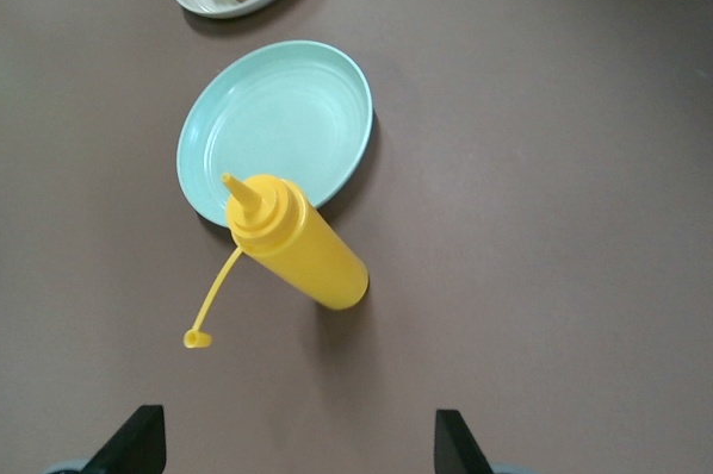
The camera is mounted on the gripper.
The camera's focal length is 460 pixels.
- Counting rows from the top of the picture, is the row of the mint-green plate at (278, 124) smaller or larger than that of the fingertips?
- The row number is smaller for the mint-green plate at (278, 124).
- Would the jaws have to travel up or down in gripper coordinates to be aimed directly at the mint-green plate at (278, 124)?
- It's up in the gripper's frame.
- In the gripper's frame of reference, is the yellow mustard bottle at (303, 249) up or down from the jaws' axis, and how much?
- Move 0.049 m up.
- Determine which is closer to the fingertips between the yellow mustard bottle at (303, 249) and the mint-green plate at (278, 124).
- It's the yellow mustard bottle.
